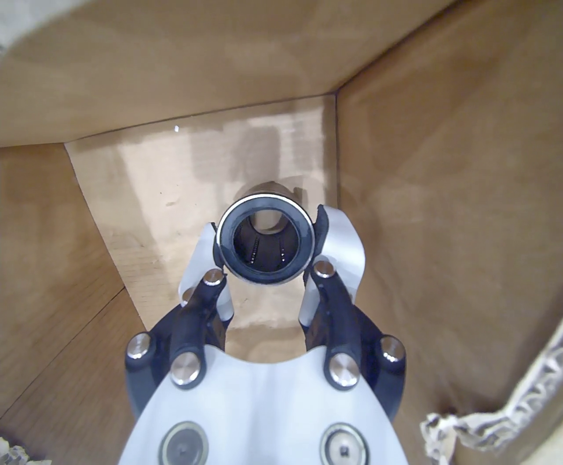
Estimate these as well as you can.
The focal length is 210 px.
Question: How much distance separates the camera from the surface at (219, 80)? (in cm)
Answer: Roughly 8.4 centimetres from the viewpoint.

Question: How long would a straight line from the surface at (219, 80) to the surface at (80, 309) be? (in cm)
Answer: I'd say 19.9 centimetres.

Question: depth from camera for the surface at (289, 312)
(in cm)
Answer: The surface at (289, 312) sits about 21.8 centimetres away.

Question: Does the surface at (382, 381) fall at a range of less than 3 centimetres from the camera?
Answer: Nope

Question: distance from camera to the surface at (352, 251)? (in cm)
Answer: The depth is 9.1 centimetres.

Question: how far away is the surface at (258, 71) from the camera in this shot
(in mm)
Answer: 81 millimetres, roughly.

